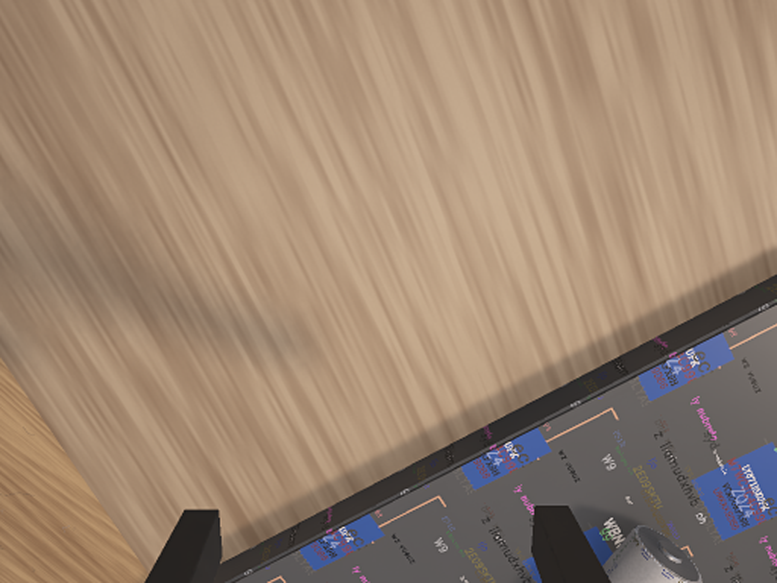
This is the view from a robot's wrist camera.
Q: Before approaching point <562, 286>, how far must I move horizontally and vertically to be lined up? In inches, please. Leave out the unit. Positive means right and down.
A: (2.0, -1.5)
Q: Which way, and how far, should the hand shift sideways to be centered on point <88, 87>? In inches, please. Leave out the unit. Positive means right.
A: -2.8
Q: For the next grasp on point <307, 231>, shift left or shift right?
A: left
